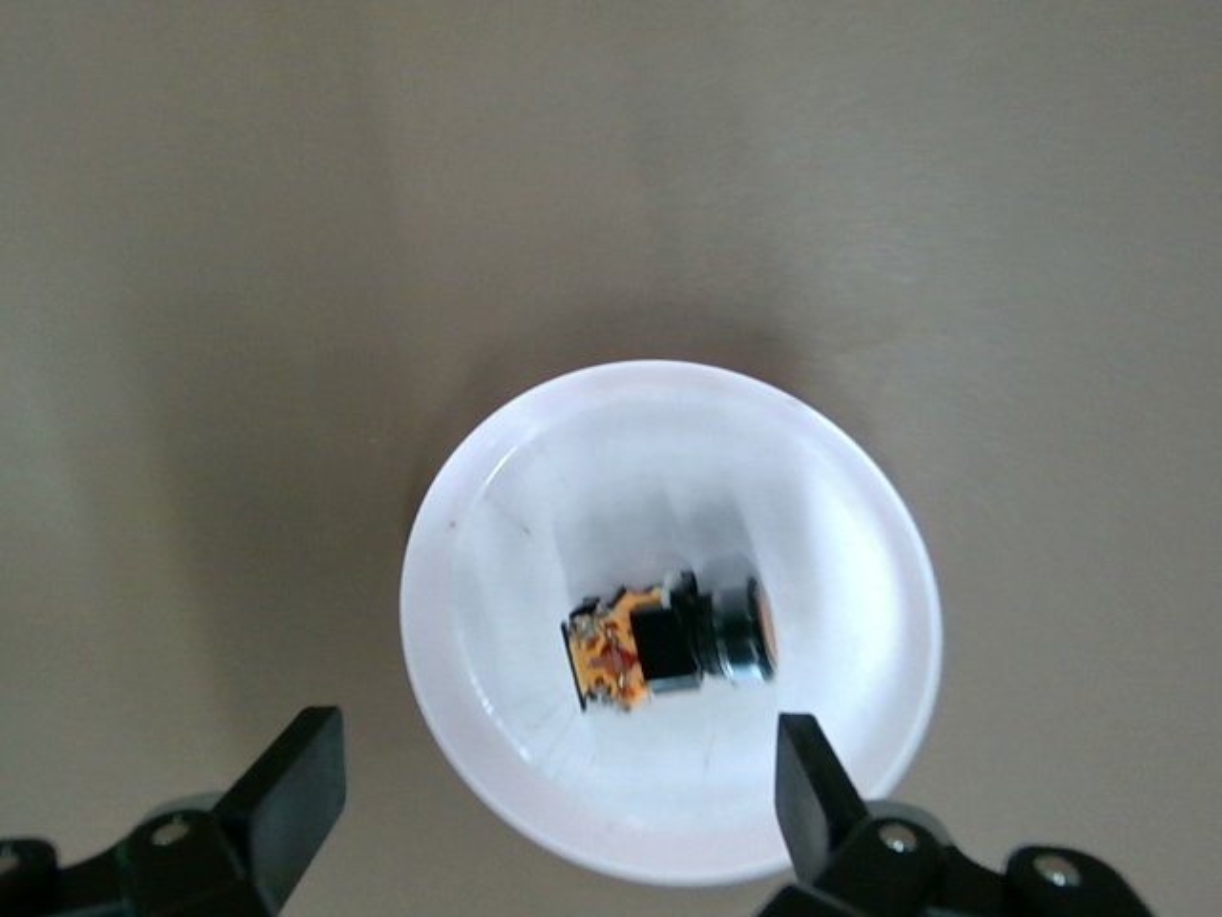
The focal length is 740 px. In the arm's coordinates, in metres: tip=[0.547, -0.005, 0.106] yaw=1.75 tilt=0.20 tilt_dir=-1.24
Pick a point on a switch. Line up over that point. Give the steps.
Switch: at (671, 644)
Where the gripper would land: (629, 605)
Gap right in the picture ≈ 0.014 m
Gap up in the picture ≈ -0.010 m
Picture right, in the arm's axes = (cos(yaw), sin(yaw)) = (cos(1.75), sin(1.75)) = (-0.178, 0.984)
Picture up, in the arm's axes = (-sin(yaw), cos(yaw)) = (-0.984, -0.178)
Move = gap right × picture right + gap up × picture up = 0.014 × (-0.178, 0.984) + (-0.010) × (-0.984, -0.178) = (0.007, 0.016) m
New position = tip + move = (0.547, -0.005) + (0.007, 0.016) = (0.554, 0.011) m
Distance to move = √(0.007² + 0.016²) = 0.017 m
Already lined up (within 0.02 m)? 0.017 < 0.02, so yes
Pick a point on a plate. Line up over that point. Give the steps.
Plate: at (478, 554)
Where the gripper would land: (629, 605)
Gap right in the picture ≈ -0.062 m
Gap up in the picture ≈ 0.008 m
Picture right, in the arm's axes = (cos(yaw), sin(yaw)) = (cos(1.75), sin(1.75)) = (-0.178, 0.984)
Picture up, in the arm's axes = (-sin(yaw), cos(yaw)) = (-0.984, -0.178)
Move = gap right × picture right + gap up × picture up = -0.062 × (-0.178, 0.984) + 0.008 × (-0.984, -0.178) = (0.003, -0.062) m
New position = tip + move = (0.547, -0.005) + (0.003, -0.062) = (0.550, -0.067) m
Distance to move = √(0.003² + (-0.062)²) = 0.062 m
Already lined up (within 0.02 m)? 0.062 ≥ 0.02, so no
